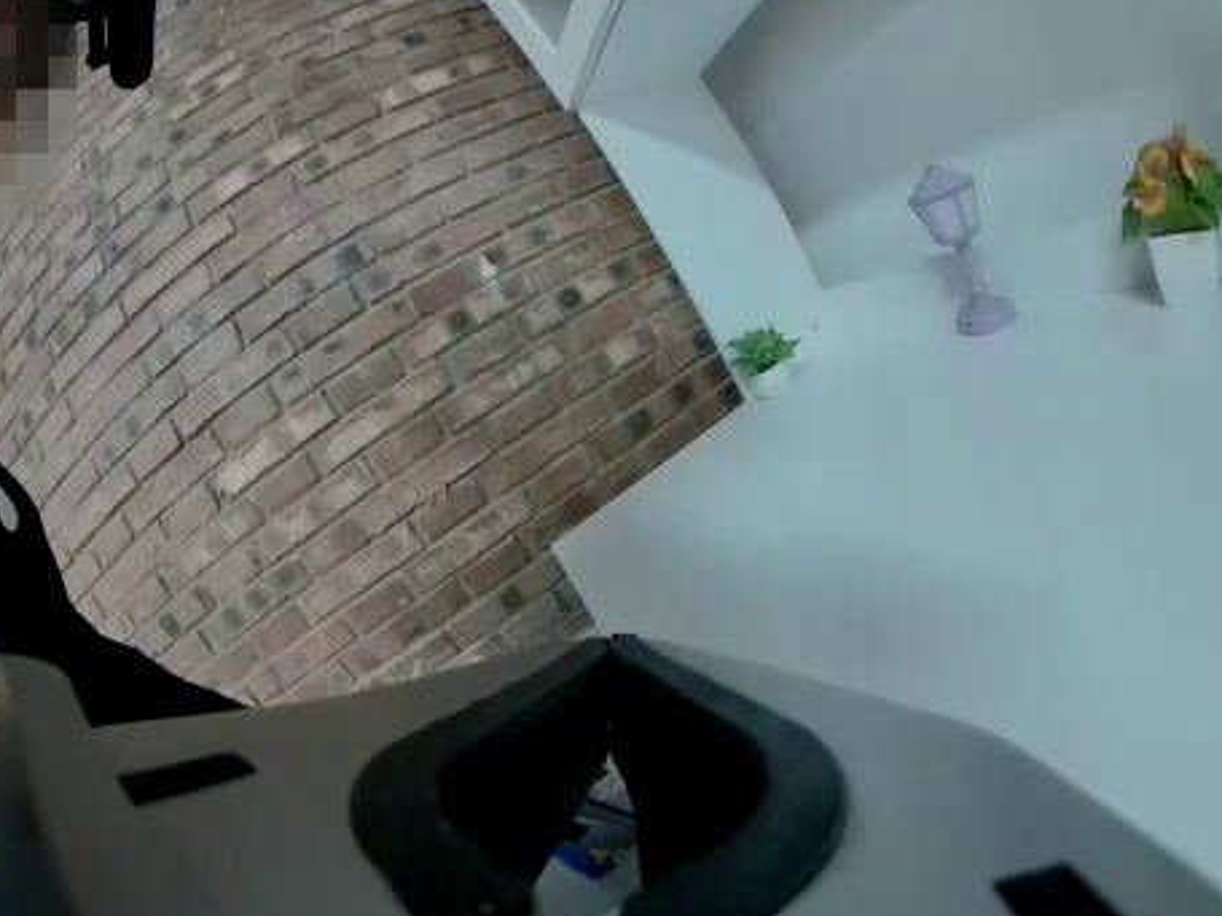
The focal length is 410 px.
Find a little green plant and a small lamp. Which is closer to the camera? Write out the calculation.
Little green plant: pixel (758, 353), depth ≈ 53.2 cm
Small lamp: pixel (944, 200), depth ≈ 32.0 cm
Depths: 32.0 < 53.2
Closer: small lamp
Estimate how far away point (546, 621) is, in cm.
64.9
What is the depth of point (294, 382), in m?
0.509
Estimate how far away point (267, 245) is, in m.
0.479
